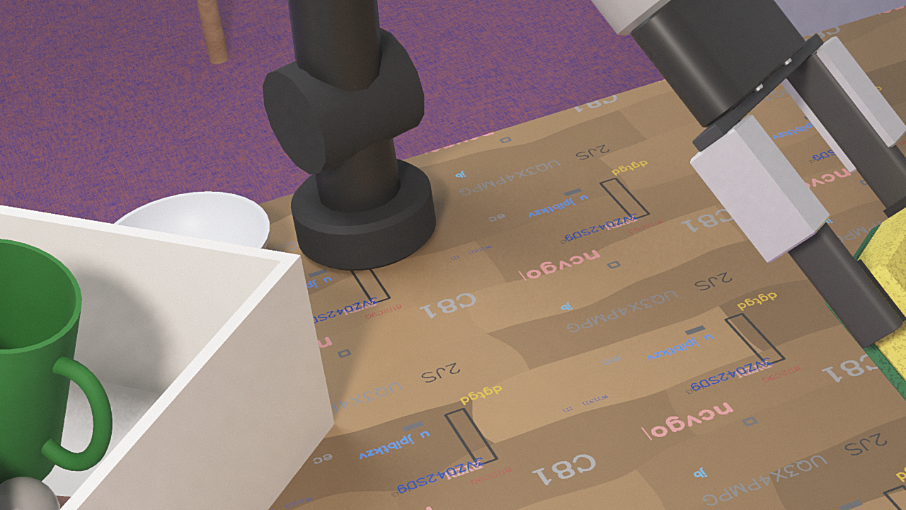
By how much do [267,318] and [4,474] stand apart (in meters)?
0.162

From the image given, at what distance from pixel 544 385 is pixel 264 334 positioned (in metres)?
0.186

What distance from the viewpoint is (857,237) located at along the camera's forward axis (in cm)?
128.9

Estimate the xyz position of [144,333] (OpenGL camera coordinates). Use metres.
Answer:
(-0.184, -0.047, -1.216)

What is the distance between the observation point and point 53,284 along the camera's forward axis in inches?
42.70

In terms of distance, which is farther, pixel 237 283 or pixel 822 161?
pixel 822 161

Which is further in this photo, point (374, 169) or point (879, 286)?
point (374, 169)

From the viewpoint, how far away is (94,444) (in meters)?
1.059

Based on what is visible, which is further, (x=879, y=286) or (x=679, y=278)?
(x=679, y=278)

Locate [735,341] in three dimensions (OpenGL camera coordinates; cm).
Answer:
(16.8, -5.2, -121.5)

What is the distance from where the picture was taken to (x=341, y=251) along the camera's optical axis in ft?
4.328

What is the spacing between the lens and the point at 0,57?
9.929 feet

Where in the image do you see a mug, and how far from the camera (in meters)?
[42, 367], 1.038 meters

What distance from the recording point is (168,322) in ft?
3.939

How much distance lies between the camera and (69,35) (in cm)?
306.1

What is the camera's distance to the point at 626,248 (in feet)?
4.304

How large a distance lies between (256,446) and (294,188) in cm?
150.3

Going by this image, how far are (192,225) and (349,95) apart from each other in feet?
0.549
